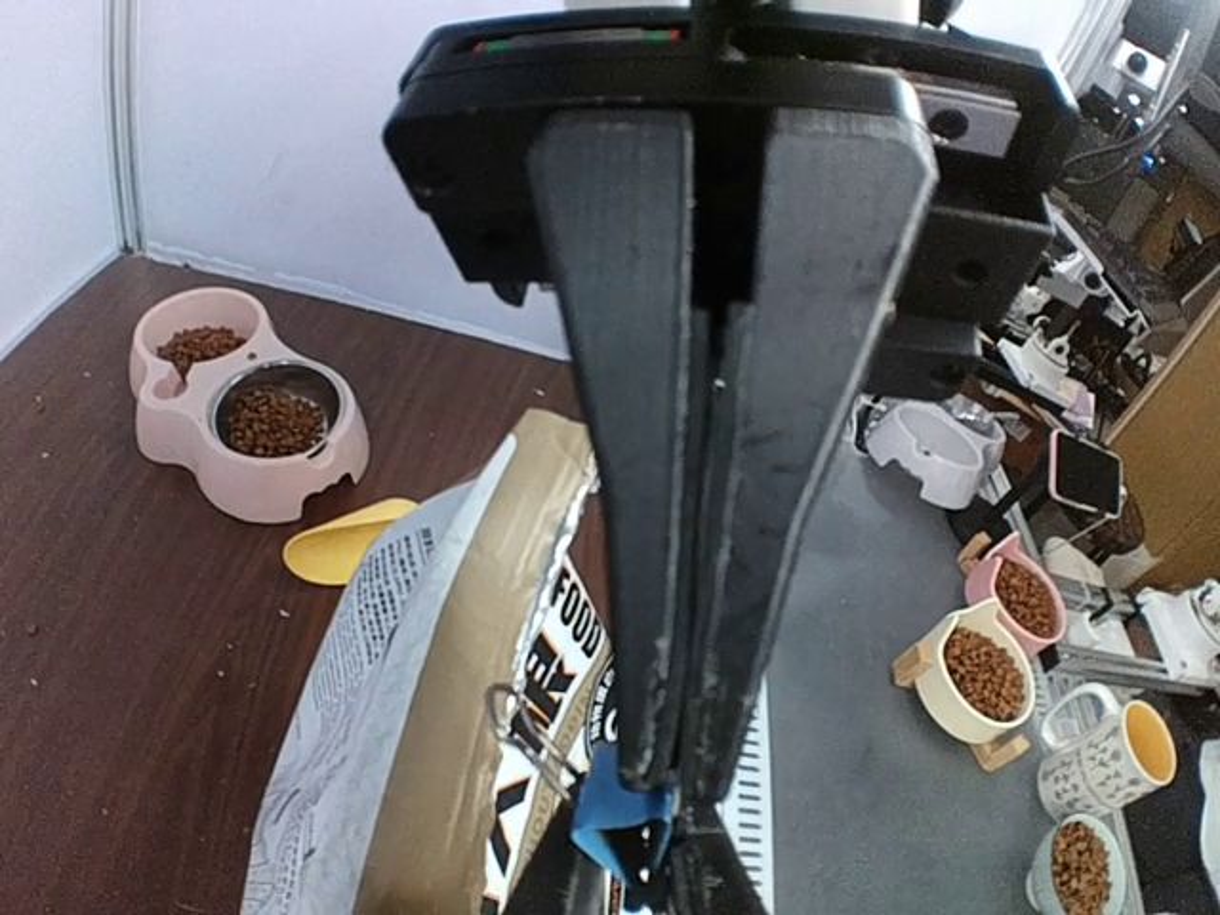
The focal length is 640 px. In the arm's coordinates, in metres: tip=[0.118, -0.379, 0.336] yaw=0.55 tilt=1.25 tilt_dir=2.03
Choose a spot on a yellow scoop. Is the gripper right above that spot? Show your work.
Yellow scoop: pixel (325, 553)
Where the gripper would land: (633, 810)
Error right in the image ≈ -0.150 m
Error up in the image ≈ 0.240 m
Image right, in the arm's axes = (cos(yaw), sin(yaw)) = (cos(0.55), sin(0.55)) = (0.853, 0.523)
Image up, in the arm's axes = (-sin(yaw), cos(yaw)) = (-0.523, 0.853)
Move = error right × image right + error up × image up = -0.150 × (0.853, 0.523) + 0.240 × (-0.523, 0.853) = (-0.253, 0.126) m
Target = tip + move = (0.118, -0.379) + (-0.253, 0.126) = (-0.135, -0.253) m
Distance to move = √((-0.253)² + 0.126²) = 0.283 m
Lined up (within 0.02 m)? 0.283 ≥ 0.02, so no
